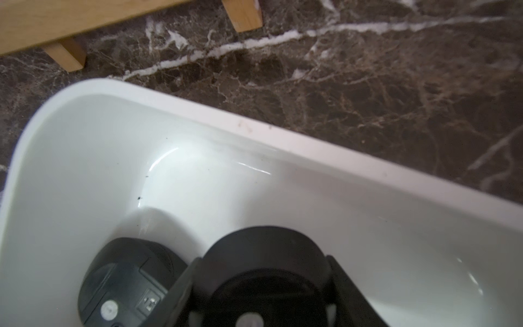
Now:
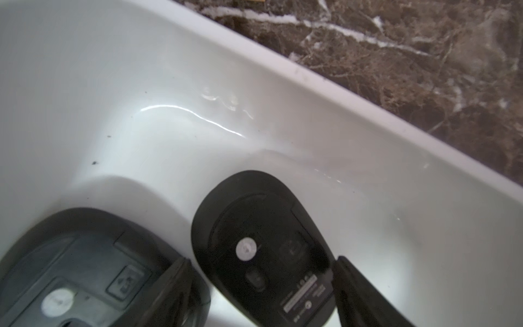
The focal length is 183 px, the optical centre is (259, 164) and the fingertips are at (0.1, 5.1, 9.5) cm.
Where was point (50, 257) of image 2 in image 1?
[103, 276]
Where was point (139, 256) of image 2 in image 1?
[156, 281]
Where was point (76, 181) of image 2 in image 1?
[130, 212]
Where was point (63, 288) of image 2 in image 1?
[111, 300]
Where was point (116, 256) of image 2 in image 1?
[141, 280]
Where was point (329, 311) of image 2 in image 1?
out of view
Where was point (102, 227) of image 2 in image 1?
[132, 256]
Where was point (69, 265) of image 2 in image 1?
[114, 283]
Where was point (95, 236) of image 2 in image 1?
[127, 263]
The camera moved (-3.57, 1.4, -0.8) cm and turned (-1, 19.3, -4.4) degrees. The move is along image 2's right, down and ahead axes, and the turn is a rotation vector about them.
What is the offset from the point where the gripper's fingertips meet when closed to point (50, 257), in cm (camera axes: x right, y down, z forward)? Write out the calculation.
Same point in image 1: (103, 276)
Lens distortion: small
Without the rotation = (103, 276) rotated by (1, -19.3, 4.4) degrees = (-66, 307)
Parallax in x = -66 - 50 = -116 px
Pixels from centre = -66 - 259 = -325 px
Depth = (focal length · move right - pixels from centre · move ahead) / parallax = (183 · (-3.57) - (-325) · (-0.8)) / (-116) = (-653.31 - 260) / (-116) = -913.31 / (-116) = 7.9 cm
Right of the camera ≈ -9.0 cm
Down from the camera ≈ 3.7 cm
From the fingertips = (right, down, depth) - fingertips = (-9.0, 3.7, 7.9) - (0.1, 5.1, 9.5) = (-9.1, -1.4, -1.6) cm
Would the fingertips close on that exact spot? no
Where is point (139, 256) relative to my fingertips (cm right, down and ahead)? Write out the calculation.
Same point in image 1: (156, 281)
Lens distortion: small
Without the rotation = (156, 281) rotated by (1, -19.3, 4.4) degrees = (40, 300)
Parallax in x = 40 - 139 = -99 px
Pixels from centre = 40 - 259 = -219 px
Depth = (focal length · move right - pixels from centre · move ahead) / parallax = (183 · (-3.57) - (-219) · (-0.8)) / (-99) = (-653.31 - 175.2) / (-99) = -828.51 / (-99) = 8.4 cm
Right of the camera ≈ -5.5 cm
Down from the camera ≈ 3.9 cm
From the fingertips = (right, down, depth) - fingertips = (-5.5, 3.9, 8.4) - (0.1, 5.1, 9.5) = (-5.6, -1.2, -1.1) cm
Would the fingertips close on that exact spot? no
